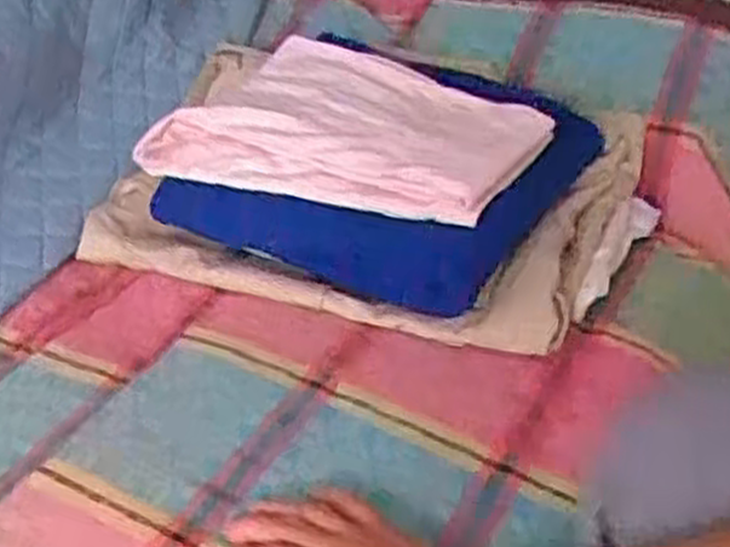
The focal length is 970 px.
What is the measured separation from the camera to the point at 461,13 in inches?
45.10

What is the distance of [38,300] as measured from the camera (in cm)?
87.5

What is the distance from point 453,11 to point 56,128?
1.535 ft

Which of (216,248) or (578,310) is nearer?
(578,310)

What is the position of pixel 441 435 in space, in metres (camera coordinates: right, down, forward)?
(0.056, 0.119, 0.716)

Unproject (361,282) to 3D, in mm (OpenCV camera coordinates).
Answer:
(-3, 8, 837)

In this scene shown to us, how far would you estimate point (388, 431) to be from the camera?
0.709 meters

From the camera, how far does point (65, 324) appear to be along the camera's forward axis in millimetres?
841

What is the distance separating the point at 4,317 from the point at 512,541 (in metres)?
0.493

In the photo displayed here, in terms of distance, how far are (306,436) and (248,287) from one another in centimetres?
19.0

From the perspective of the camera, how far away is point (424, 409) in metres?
0.731

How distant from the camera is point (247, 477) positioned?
26.65 inches

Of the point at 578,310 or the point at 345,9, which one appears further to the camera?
the point at 345,9

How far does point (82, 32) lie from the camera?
0.982 m

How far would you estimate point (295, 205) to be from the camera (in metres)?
0.845

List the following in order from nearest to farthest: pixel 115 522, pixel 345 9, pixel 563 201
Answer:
1. pixel 115 522
2. pixel 563 201
3. pixel 345 9

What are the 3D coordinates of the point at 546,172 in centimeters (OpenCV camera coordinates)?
(15.7, -8.8, 85.0)

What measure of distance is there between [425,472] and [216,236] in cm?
31.9

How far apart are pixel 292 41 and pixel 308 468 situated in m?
0.539

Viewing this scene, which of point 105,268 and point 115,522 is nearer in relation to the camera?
point 115,522

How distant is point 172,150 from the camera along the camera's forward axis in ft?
2.951

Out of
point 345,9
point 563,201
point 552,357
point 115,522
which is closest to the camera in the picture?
point 115,522

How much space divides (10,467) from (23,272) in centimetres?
23.5
